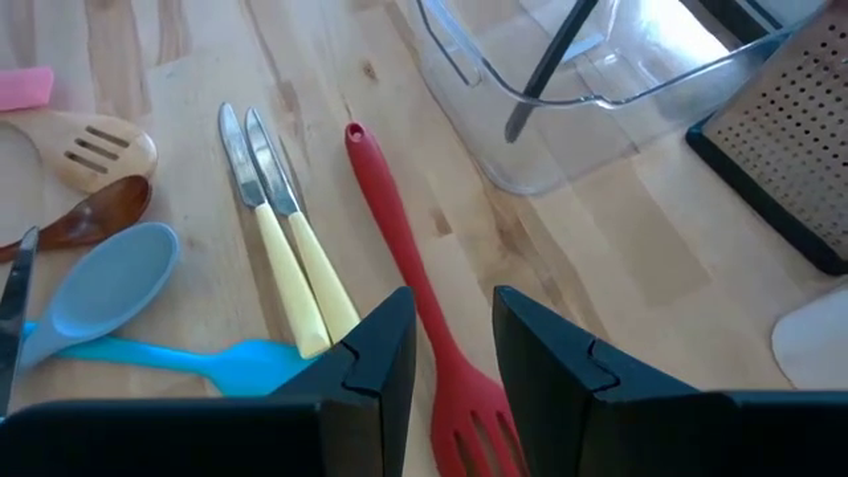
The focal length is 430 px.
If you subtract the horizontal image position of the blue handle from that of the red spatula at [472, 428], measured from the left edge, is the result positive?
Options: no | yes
yes
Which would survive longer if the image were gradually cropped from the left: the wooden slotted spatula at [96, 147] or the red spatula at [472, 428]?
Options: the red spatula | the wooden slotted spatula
the red spatula
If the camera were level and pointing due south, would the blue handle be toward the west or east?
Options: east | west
east
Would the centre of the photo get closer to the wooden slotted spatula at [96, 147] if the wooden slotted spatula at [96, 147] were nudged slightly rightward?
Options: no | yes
yes
